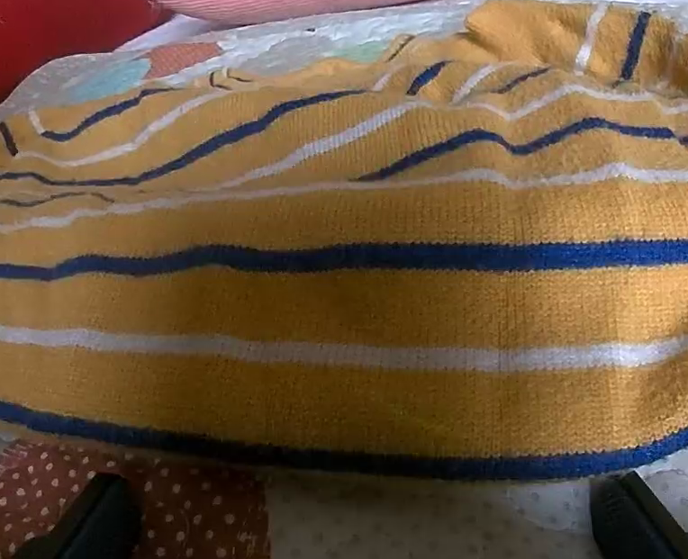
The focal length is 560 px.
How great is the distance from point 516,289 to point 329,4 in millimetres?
554

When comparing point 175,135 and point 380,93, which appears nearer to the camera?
point 380,93

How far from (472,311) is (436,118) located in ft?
0.20

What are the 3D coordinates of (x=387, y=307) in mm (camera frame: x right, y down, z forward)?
(8, 5, 100)

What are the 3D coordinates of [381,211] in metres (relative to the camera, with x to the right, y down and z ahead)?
(0.007, -0.013, 0.107)

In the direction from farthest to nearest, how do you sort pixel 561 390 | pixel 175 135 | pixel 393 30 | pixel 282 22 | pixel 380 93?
pixel 282 22 > pixel 393 30 > pixel 175 135 > pixel 380 93 > pixel 561 390

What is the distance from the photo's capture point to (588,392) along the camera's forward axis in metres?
0.09

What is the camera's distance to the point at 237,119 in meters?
0.18

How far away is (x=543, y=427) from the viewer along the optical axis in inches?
3.41

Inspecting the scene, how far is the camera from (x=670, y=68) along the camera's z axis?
168 mm

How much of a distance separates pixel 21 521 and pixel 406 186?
112 mm

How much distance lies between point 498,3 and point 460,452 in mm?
216

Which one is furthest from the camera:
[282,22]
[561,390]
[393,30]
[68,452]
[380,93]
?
[282,22]

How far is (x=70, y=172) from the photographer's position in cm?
22.2

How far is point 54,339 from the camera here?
12.0 centimetres

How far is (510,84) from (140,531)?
0.16 meters

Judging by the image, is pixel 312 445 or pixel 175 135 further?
pixel 175 135

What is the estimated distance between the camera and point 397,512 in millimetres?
95

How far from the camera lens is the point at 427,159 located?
12.6cm

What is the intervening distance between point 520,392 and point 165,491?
0.07m

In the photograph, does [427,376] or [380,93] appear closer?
[427,376]

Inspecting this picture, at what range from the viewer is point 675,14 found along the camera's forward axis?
0.42 m

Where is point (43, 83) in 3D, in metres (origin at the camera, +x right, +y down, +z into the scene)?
(-0.344, -0.229, 0.541)
